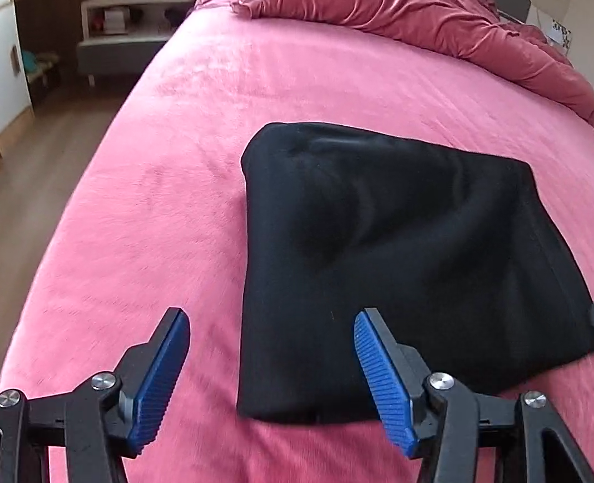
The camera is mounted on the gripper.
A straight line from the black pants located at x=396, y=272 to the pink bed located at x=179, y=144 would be 11 in long.
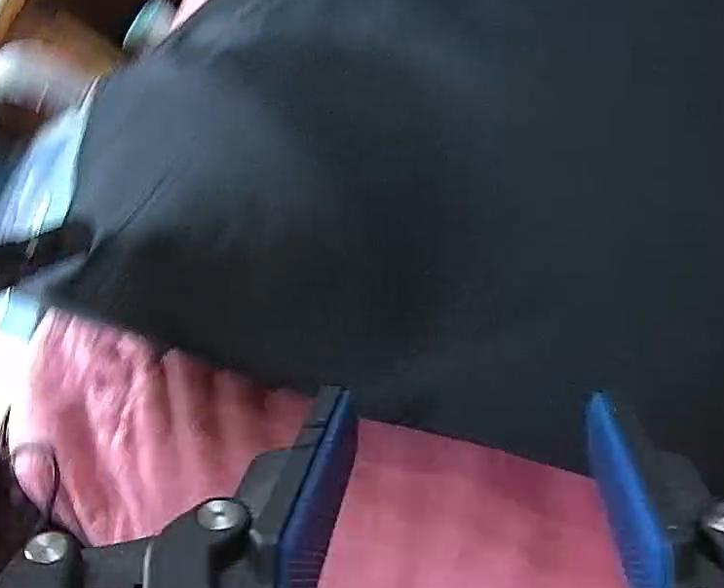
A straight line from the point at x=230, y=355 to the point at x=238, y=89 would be 5 in long.
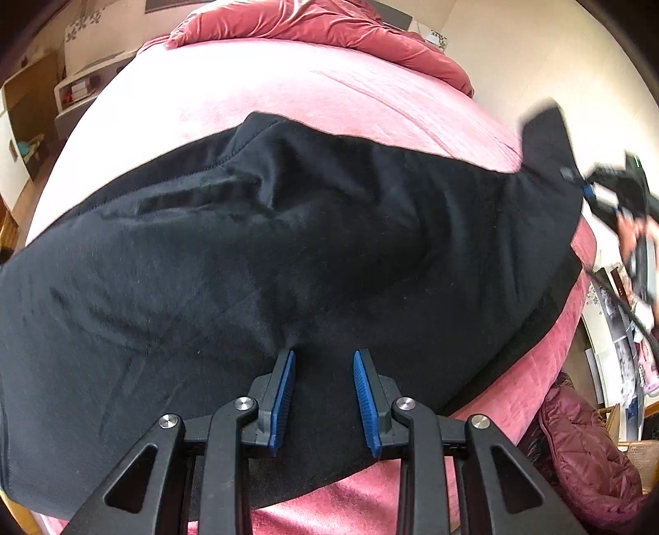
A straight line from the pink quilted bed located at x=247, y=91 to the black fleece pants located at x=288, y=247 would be 12 in long.
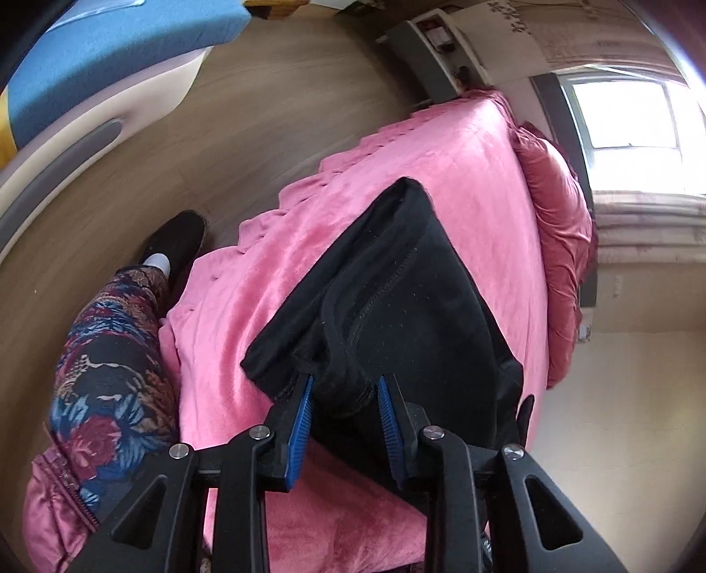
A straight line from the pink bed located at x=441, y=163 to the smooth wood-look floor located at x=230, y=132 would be 21 in long.
